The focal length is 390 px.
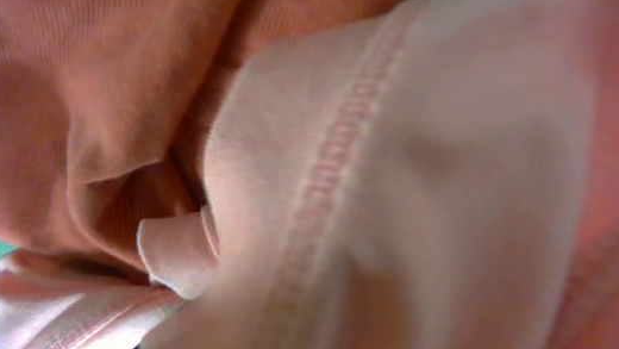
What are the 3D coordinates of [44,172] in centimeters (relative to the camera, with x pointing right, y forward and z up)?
(-6.3, 9.0, 0.1)

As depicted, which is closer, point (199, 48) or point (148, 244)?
point (199, 48)

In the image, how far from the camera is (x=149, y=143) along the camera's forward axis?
0.240 feet

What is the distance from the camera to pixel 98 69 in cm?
7.4

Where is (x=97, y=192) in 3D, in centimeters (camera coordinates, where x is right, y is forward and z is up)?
(-4.4, 7.9, -0.4)

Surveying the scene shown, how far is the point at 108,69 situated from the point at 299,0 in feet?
0.125

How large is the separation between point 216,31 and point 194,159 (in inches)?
1.23

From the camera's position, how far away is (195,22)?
6.4 cm

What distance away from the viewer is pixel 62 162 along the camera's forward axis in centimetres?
9.1

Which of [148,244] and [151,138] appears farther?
[148,244]

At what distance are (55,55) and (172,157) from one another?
0.098ft

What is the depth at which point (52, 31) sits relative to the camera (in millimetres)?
69

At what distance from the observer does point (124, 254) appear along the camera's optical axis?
0.302ft

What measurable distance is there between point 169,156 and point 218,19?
3.5 centimetres

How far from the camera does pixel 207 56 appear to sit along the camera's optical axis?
6.8cm

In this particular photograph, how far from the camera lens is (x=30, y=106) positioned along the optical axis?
0.082 meters

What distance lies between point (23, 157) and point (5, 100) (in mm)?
14

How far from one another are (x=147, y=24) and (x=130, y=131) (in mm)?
19

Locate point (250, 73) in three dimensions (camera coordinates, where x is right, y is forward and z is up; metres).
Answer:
(-0.011, 0.075, 0.020)

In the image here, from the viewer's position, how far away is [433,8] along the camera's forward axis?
0.069 metres

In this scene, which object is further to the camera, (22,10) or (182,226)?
(182,226)
